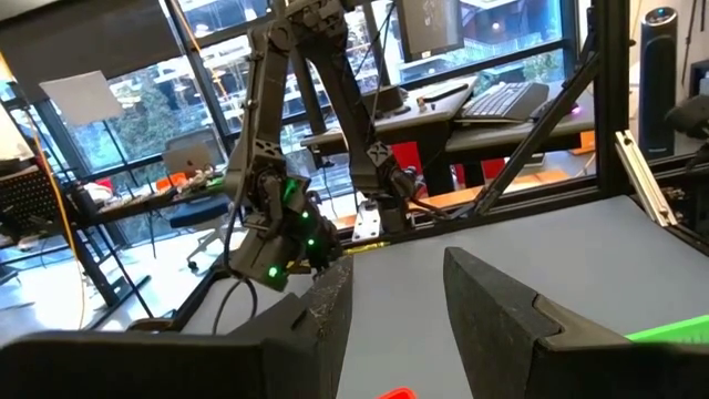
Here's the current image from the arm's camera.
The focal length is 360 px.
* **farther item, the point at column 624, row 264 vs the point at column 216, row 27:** the point at column 216, row 27
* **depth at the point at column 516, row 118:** 89 centimeters
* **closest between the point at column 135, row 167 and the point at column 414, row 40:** the point at column 414, row 40
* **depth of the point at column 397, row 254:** 60 centimeters
